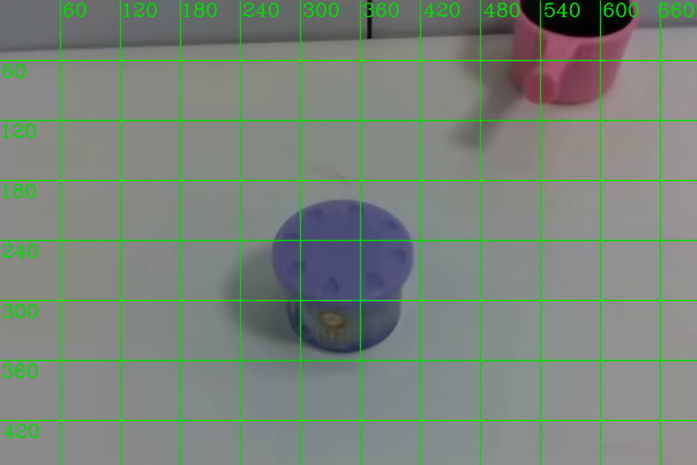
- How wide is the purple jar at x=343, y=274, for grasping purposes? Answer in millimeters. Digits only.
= 64
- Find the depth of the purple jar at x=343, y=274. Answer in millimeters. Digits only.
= 390
